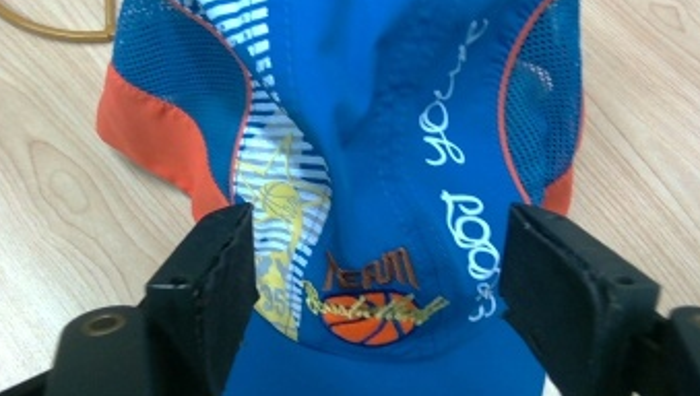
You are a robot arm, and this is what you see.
[request] From the camera's point of view, is the spot at pixel (234, 128) more than 30 centimetres away?
[reply] no
[request] Of the two, the spot at pixel (232, 199) and the spot at pixel (71, 178), which one is farther back?
[reply] the spot at pixel (71, 178)
[request] depth from camera for the spot at pixel (341, 83)
[centimetres] A rough figure will do. Spell it out.
[reply] eleven centimetres
[request] So how much further back is the spot at pixel (85, 89) than the spot at pixel (314, 254), then in centimetres? A rough figure will do. Spell it out.
[reply] eight centimetres
[request] What distance is the spot at pixel (329, 252) from the camera at in centimetres? A rough figure will do. Spell it out.
[reply] twelve centimetres
